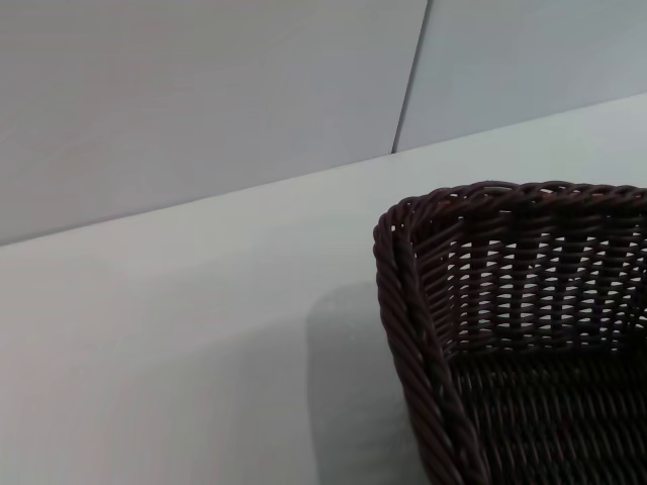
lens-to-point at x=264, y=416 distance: 13.2 inches
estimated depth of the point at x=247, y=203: 18.0 inches
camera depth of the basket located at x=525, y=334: 14.6 inches
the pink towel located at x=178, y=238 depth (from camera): pink towel not found
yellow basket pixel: not found
